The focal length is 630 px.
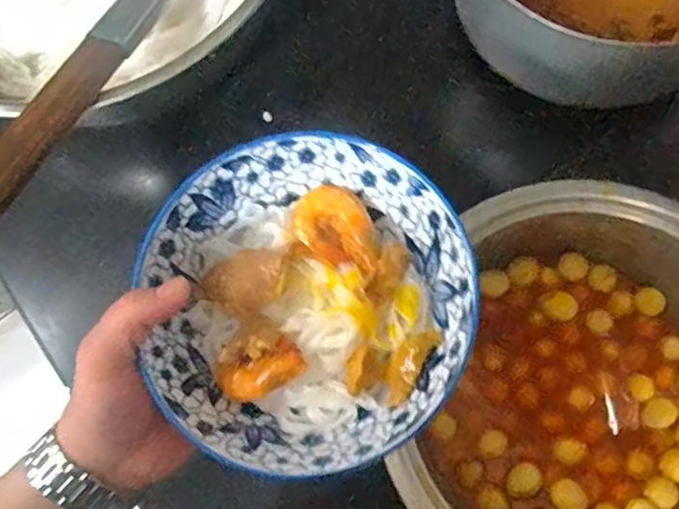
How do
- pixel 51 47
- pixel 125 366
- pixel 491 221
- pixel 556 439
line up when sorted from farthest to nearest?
pixel 51 47 → pixel 556 439 → pixel 491 221 → pixel 125 366

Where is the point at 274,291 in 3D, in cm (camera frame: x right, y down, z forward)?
(-3.5, 2.0, 34.1)

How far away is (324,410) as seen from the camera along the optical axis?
0.34m

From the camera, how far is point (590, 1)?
548mm

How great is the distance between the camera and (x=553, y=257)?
0.51m

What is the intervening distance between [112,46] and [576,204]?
0.37m

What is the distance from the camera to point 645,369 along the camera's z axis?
1.574ft

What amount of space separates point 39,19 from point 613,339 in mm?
563

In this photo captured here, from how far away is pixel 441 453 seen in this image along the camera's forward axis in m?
0.48

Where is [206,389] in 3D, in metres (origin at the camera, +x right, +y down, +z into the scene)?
(-0.073, 0.074, 0.345)

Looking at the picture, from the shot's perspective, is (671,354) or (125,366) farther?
(671,354)

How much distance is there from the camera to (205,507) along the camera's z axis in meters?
0.53

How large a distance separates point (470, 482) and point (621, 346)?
6.28 inches

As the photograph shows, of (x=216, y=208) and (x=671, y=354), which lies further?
(x=671, y=354)

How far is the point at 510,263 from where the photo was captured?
0.51 m

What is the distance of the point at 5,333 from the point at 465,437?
123.0 centimetres

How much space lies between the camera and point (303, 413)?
34.6 centimetres

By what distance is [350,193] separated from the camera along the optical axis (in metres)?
0.37

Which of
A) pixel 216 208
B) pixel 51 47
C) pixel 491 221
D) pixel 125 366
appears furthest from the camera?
pixel 51 47

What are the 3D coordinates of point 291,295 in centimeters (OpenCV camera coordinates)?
(-2.7, 2.3, 35.1)

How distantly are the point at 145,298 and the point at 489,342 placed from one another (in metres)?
0.29

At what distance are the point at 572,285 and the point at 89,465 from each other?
374 millimetres

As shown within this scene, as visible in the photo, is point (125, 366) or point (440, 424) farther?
point (440, 424)
